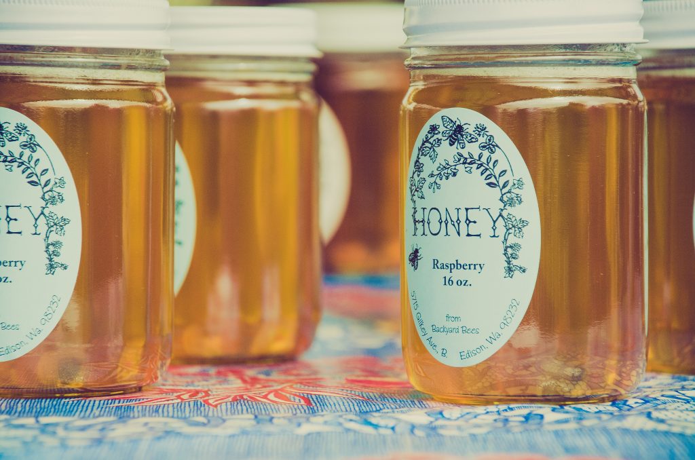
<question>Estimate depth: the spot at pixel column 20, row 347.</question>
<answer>Approximately 532 millimetres.</answer>
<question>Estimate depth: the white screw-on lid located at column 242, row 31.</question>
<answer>Approximately 598 millimetres.</answer>
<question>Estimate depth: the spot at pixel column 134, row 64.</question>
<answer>Approximately 543 millimetres.</answer>
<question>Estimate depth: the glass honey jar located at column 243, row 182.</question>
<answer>Approximately 600 millimetres.</answer>
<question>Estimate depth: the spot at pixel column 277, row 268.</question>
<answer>Approximately 607 millimetres.</answer>
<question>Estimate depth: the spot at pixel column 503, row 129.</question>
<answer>Approximately 521 millimetres.</answer>
